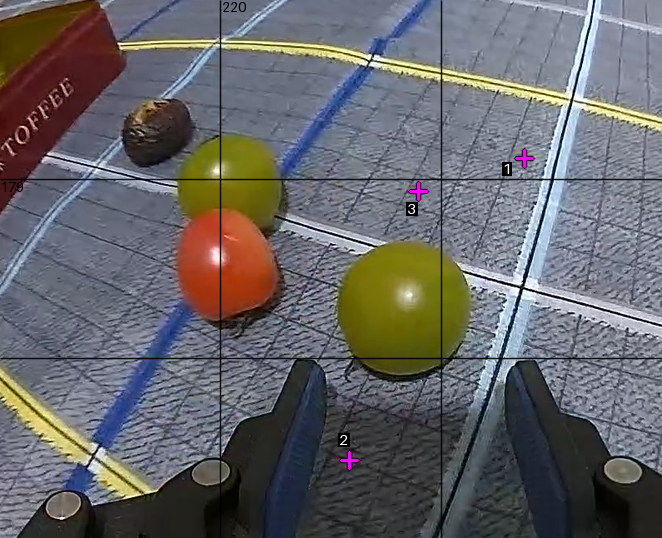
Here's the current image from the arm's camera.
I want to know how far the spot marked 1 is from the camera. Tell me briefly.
Approximately 0.192 metres.
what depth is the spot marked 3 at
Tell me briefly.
0.191 metres or so.
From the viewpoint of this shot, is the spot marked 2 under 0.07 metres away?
No.
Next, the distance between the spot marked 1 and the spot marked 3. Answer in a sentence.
That's roughly 0.047 metres.
